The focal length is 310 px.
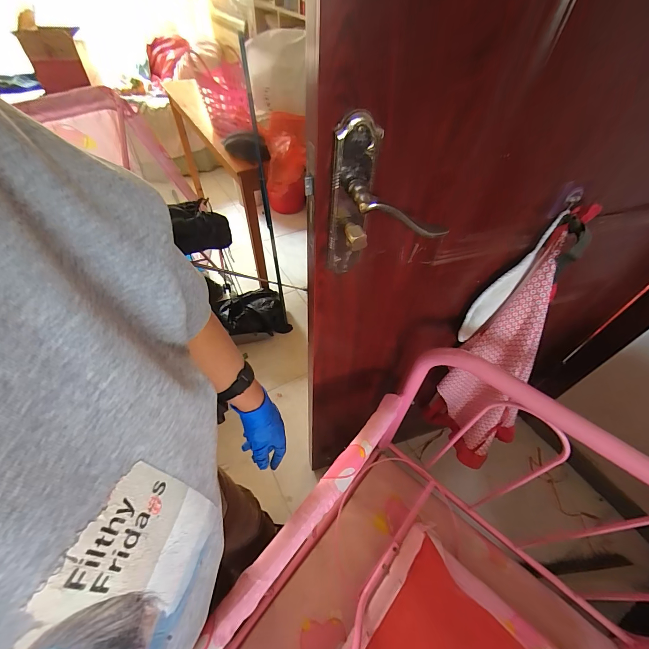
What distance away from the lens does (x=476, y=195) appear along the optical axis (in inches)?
16.05

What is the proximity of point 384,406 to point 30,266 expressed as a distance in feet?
1.85

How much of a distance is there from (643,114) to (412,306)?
36.9 cm

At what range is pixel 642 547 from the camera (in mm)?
940

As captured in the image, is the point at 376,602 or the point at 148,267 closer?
the point at 148,267

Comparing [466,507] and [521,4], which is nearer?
[521,4]

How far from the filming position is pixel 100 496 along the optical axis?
150 millimetres

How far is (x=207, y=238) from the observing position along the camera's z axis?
3.626 feet

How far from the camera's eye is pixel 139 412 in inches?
6.56

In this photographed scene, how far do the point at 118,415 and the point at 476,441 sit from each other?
2.619ft

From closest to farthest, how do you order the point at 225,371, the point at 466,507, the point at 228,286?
the point at 225,371, the point at 466,507, the point at 228,286

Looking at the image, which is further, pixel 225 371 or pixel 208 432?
pixel 225 371

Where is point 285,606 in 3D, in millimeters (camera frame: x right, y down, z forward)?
(-86, 618, 688)

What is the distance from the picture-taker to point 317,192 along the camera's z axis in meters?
0.34

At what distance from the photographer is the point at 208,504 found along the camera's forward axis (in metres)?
0.23

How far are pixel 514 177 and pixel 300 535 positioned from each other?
1.881 feet

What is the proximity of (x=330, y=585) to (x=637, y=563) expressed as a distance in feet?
3.04

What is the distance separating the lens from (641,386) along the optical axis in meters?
0.88

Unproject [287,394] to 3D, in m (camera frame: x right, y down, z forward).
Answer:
(-0.156, 0.297, 1.327)

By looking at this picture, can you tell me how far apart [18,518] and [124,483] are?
4.1 cm

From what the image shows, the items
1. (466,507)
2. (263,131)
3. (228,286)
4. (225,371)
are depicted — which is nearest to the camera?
(225,371)

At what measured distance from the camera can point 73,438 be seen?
0.14 metres

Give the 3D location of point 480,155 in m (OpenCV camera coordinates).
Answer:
(0.178, -0.192, 0.357)
